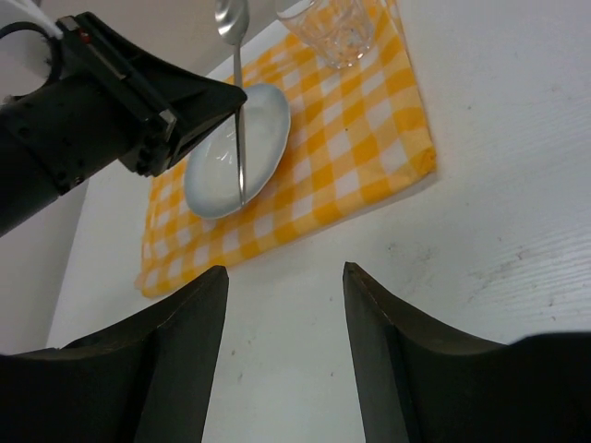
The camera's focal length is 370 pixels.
1. Which one is closer to the lens, the bare counter at column 480, row 231 or the point at column 467, row 81, in this image?
The bare counter at column 480, row 231
2. What's the depth to the point at column 452, row 150 (m)?
0.304 m
3. Could you check which is nearer to the camera, the point at column 554, row 161 or the point at column 383, row 23?
The point at column 554, row 161
4. I'd like the distance from the camera to the point at column 199, row 138. In m, please.
0.286 m
5. Taking depth into account, what's the distance between the bare counter at column 480, row 231 and the point at column 452, row 150 (m)?
0.075 m
6. How far does the camera sit from the point at column 402, row 240 (m)?
0.306 m
7. What's the depth of the point at column 527, row 139 in this frame (m)?
0.269 m
